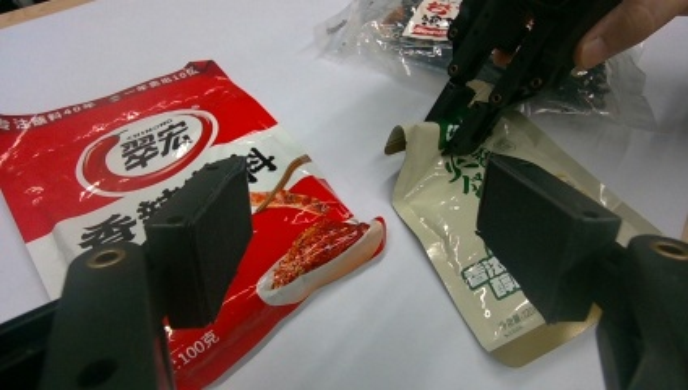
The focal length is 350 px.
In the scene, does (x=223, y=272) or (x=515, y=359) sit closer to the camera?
(x=223, y=272)

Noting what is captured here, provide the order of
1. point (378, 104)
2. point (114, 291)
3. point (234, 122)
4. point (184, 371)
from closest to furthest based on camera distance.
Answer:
point (114, 291) < point (184, 371) < point (234, 122) < point (378, 104)

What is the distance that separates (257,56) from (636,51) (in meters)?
0.36

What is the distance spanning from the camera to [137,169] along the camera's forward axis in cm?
20.8

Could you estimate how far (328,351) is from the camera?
0.519 ft

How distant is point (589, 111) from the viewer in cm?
25.8

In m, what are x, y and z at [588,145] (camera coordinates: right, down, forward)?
(0.181, -0.036, 0.256)

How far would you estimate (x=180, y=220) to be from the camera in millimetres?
75

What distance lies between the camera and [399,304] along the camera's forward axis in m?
0.17

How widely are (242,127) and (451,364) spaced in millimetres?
186

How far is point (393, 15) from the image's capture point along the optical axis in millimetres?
324

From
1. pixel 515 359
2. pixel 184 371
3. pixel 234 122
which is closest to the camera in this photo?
pixel 184 371

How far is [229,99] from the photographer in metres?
0.26

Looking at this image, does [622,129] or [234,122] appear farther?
[622,129]

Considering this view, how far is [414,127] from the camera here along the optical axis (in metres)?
0.21

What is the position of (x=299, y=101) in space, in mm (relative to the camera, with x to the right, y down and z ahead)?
(-33, -70, 266)

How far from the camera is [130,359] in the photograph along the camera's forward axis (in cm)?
5.1

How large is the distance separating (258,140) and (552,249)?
0.19 m

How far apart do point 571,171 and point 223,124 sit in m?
0.24

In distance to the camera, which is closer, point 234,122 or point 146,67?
point 234,122

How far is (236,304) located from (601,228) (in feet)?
0.44

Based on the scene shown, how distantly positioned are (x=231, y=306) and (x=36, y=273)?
0.11 m

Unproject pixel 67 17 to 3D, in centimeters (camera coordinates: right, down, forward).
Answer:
(-25.4, -16.4, 32.2)
